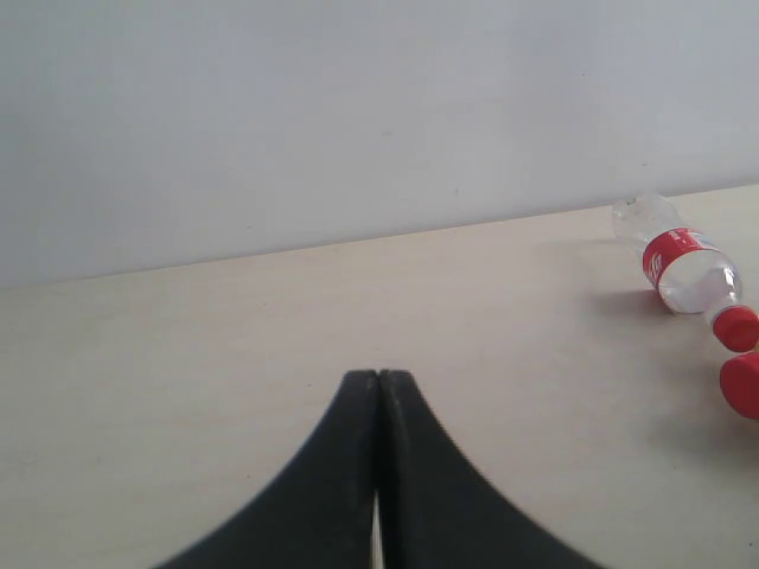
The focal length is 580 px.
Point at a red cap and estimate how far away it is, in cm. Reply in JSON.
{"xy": [744, 384], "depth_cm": 37.6}
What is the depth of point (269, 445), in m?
0.41
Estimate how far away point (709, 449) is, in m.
0.37
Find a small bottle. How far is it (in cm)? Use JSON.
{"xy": [688, 267], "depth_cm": 48.3}
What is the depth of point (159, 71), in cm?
58.9
